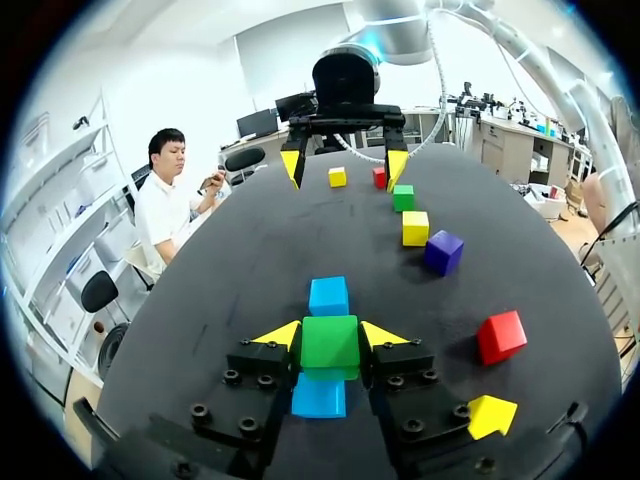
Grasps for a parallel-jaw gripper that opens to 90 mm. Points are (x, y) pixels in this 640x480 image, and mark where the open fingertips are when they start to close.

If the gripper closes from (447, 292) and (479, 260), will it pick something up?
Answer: No

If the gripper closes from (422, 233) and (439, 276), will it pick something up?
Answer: No

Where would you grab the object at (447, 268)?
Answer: [[415, 269], [466, 249]]

